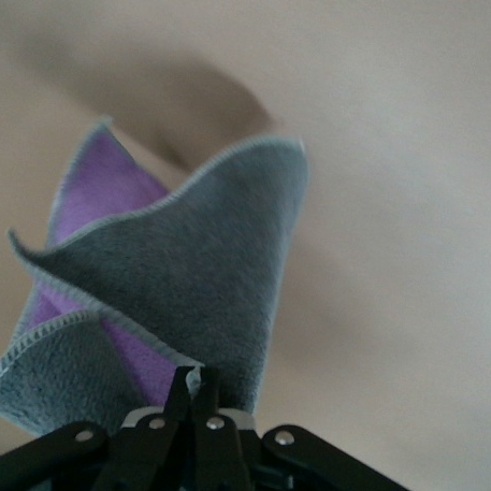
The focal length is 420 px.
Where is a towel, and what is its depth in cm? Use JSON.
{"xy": [156, 282], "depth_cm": 19.4}
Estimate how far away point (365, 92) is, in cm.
32.8
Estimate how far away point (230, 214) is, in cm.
22.7
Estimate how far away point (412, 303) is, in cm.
46.3
